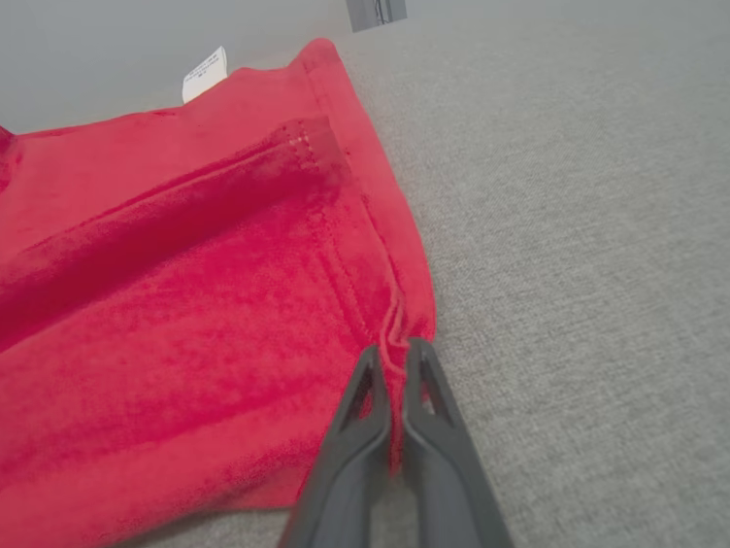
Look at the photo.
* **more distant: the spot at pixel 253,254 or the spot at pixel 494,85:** the spot at pixel 494,85
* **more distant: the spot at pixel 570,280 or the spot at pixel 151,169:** the spot at pixel 151,169
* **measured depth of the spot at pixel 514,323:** 12.5 centimetres
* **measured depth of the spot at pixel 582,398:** 10.9 centimetres
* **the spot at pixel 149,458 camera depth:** 10.8 centimetres
